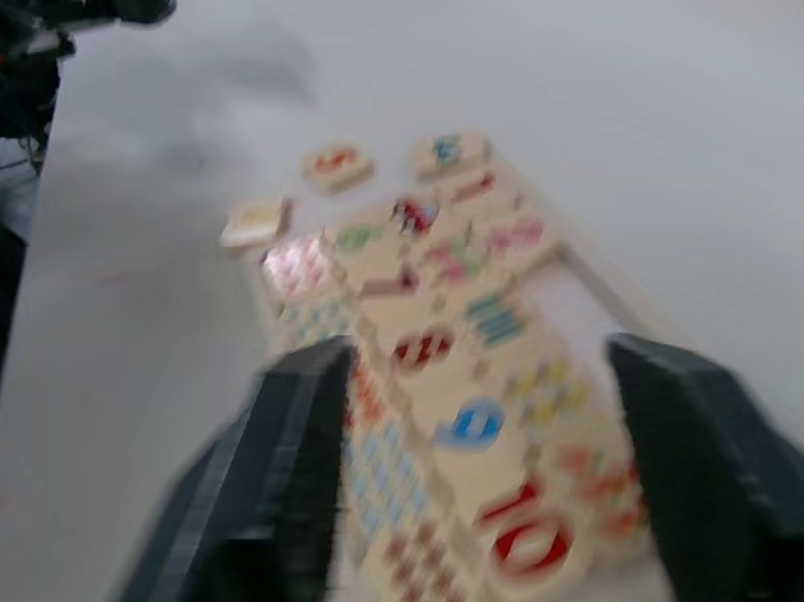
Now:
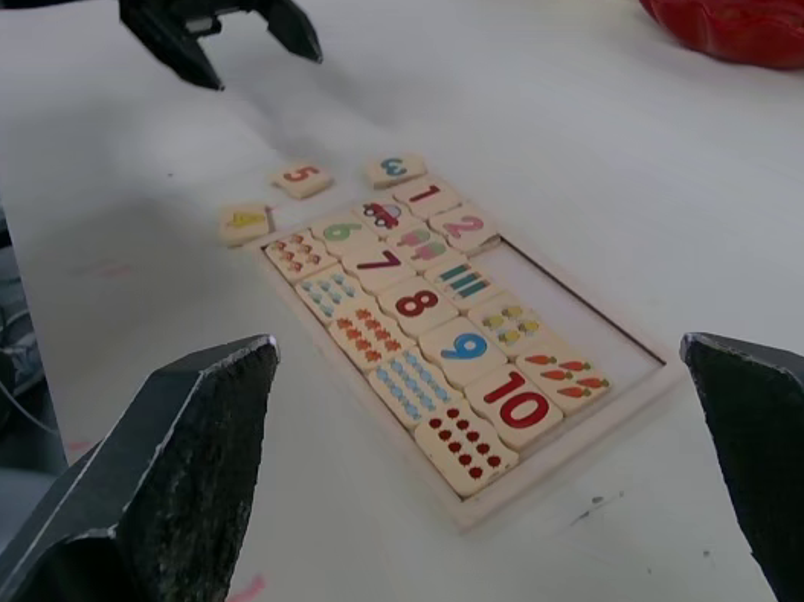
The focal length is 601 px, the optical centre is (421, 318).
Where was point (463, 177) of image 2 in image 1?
[535, 161]
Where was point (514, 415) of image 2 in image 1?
[514, 555]
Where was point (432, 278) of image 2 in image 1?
[454, 311]
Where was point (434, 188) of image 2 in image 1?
[489, 177]
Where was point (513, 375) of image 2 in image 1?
[529, 482]
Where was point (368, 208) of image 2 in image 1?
[400, 205]
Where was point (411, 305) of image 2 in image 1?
[414, 352]
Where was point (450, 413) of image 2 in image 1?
[421, 536]
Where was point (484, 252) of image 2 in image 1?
[535, 275]
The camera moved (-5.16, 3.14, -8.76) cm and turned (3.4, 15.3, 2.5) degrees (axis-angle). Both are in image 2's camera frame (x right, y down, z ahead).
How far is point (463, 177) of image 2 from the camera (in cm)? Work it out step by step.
In image 1: (535, 161)
Lens distortion: small
With the camera's turn undone = (535, 161) rotated by (-3.4, -15.3, -2.5) degrees = (367, 199)
Parallax in x = 367 - 463 = -96 px
Pixels from centre = 367 - 421 = -54 px
Depth = (focal length × move right - pixels from centre × move ahead) / parallax = (601 × (-5.16) - (-54) × (-8.76)) / (-96) = (-3101.16 - 473.04) / (-96) = -3574.2 / (-96) = 37.2 cm
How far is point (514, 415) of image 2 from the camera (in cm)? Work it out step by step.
In image 1: (514, 555)
Lens distortion: small
With the camera's turn undone = (514, 555) rotated by (-3.4, -15.3, -2.5) degrees = (364, 594)
Parallax in y = 594 - 415 = 179 px
Pixels from centre = 594 - 318 = 276 px
Depth = (focal length × move down - pixels from centre × move ahead) / parallax = (601 × 3.14 - 276 × (-8.76)) / 179 = (1887.14 - (-2417.76)) / 179 = 4304.9 / 179 = 24.0 cm
